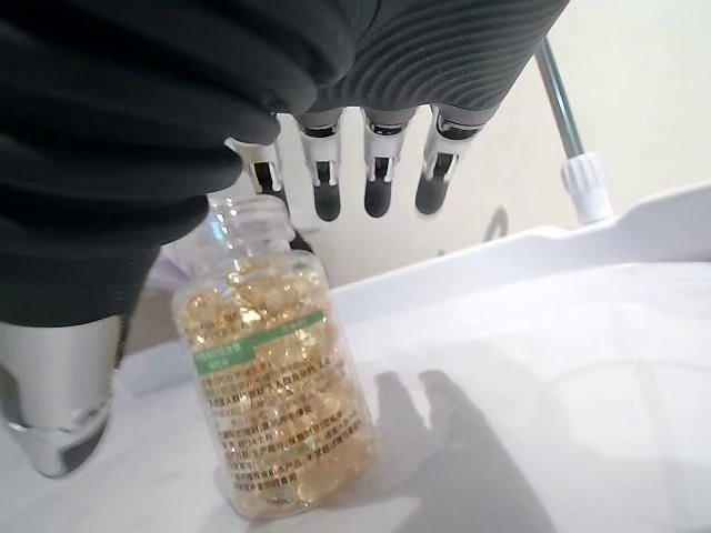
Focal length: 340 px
depth from camera for the point at (163, 365)
[A] 10.6 in
[B] 17.1 in
B
Tell me the distance from the viewpoint to the point at (219, 355).
[A] 5.0 in
[B] 7.1 in
A
Using depth, how far is the point at (163, 365) from the point at (219, 355)?
[A] 9.8 in
[B] 14.6 in
B
